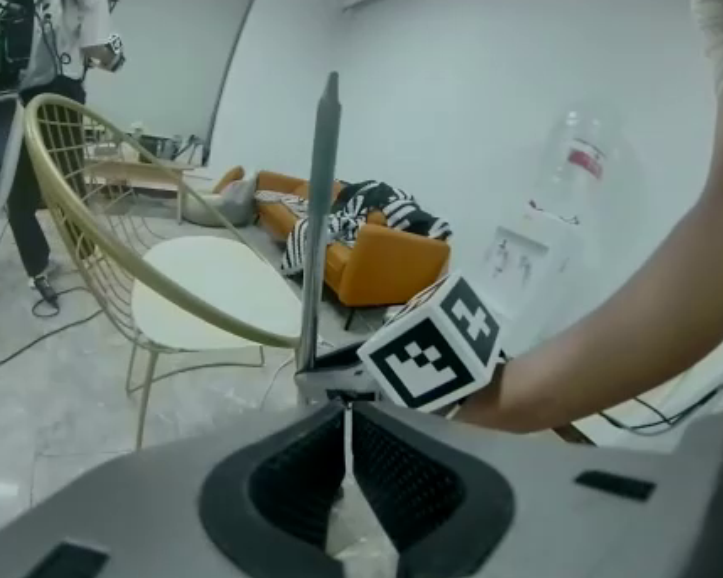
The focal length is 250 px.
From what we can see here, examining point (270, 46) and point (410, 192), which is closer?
point (410, 192)

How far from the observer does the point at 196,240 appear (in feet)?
1.754

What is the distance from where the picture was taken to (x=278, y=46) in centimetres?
200.6

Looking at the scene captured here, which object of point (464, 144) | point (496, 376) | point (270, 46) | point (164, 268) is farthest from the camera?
point (270, 46)

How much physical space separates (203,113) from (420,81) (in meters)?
2.313

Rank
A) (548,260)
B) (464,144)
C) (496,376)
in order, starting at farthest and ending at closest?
(464,144)
(548,260)
(496,376)

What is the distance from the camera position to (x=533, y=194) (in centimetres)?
93.4

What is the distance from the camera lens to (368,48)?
74.59 inches

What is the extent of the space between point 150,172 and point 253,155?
1298mm

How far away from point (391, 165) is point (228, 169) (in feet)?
6.126

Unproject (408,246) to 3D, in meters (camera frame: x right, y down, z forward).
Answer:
(0.240, -0.212, 1.271)

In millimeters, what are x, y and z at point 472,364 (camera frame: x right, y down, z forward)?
(69, 47, 150)

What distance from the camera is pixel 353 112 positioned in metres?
2.109

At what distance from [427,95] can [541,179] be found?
1.185 m

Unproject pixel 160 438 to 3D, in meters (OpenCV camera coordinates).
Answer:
(-0.529, 0.416, 0.521)

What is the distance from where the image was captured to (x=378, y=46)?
5.913ft

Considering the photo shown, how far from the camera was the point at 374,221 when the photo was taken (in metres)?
1.527

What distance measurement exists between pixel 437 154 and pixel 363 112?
3.210ft

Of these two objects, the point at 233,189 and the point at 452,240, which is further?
the point at 233,189

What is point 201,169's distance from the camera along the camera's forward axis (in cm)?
229.3

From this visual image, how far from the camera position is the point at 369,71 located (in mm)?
1913

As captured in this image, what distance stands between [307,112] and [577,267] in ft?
9.821

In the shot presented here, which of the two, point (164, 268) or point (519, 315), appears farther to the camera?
point (519, 315)
